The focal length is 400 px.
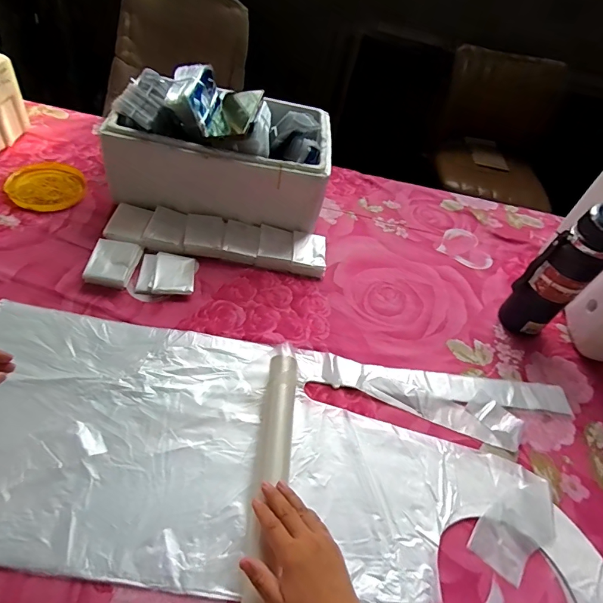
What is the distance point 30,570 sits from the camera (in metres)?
0.391

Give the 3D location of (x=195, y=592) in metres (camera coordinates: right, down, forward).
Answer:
(-0.109, 0.300, 0.410)

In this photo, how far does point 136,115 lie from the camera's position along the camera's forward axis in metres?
0.657

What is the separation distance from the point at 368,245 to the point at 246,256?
260 millimetres

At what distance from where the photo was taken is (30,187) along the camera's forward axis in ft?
2.443

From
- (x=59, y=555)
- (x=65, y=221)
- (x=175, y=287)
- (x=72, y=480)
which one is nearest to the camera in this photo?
(x=59, y=555)

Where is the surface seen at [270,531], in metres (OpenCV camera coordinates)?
(-0.031, 0.229, 0.399)

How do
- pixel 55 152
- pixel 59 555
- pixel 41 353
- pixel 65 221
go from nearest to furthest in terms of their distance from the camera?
pixel 59 555, pixel 41 353, pixel 65 221, pixel 55 152

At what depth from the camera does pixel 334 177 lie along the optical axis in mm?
963

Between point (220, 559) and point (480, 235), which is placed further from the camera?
point (480, 235)

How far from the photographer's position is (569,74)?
1.846 metres

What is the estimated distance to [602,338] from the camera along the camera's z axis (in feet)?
2.262

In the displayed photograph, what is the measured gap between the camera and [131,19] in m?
1.248

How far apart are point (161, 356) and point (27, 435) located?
18.2 cm

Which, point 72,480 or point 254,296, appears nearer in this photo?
point 72,480

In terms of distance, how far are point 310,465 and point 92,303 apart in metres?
0.414

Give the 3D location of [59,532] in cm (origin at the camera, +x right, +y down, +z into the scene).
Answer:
(-25.3, 24.2, 41.2)

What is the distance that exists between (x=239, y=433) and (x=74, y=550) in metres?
0.211

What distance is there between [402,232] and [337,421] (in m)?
0.476

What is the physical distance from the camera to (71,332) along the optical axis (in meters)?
0.571

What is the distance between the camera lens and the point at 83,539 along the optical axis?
414 mm

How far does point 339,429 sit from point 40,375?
41.0 cm

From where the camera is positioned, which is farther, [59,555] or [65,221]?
[65,221]
